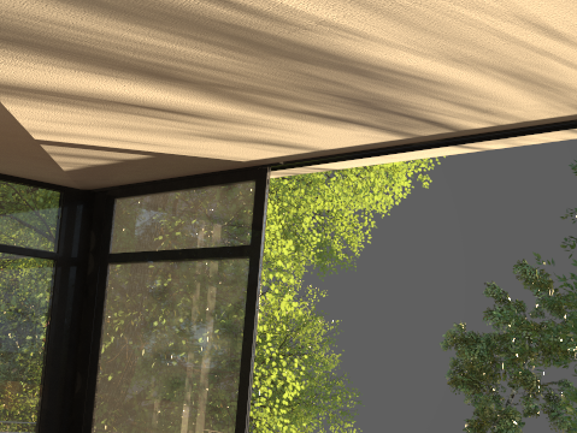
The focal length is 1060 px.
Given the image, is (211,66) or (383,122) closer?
(211,66)

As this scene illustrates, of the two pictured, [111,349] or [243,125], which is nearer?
[243,125]

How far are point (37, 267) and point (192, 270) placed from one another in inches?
51.6

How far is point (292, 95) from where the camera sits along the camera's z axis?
3505 millimetres

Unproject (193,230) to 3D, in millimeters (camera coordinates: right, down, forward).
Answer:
(-567, 84, 6329)

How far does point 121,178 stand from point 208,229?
0.70 metres

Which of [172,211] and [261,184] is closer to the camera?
[261,184]

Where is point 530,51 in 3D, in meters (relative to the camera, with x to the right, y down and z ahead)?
(0.65, -0.44, 2.88)

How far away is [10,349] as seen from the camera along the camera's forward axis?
22.5 ft

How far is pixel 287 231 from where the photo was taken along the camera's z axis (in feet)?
54.1

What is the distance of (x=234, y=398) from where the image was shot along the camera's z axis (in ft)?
19.0

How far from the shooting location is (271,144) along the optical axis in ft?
16.2

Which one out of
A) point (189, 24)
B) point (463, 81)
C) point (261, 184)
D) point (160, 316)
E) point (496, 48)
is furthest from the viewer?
point (160, 316)

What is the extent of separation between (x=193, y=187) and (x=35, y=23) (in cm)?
403

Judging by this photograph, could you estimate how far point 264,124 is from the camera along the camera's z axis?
4.21m

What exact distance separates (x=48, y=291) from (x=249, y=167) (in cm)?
190

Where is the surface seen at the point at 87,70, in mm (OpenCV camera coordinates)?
(-553, -401, 2940)

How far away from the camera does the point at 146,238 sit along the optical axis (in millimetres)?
6701

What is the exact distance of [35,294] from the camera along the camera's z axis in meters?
6.98

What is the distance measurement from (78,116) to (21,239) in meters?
3.33

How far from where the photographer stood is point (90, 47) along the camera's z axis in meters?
2.64

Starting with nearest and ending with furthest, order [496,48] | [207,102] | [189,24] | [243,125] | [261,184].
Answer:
[189,24]
[496,48]
[207,102]
[243,125]
[261,184]

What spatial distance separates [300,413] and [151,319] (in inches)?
430
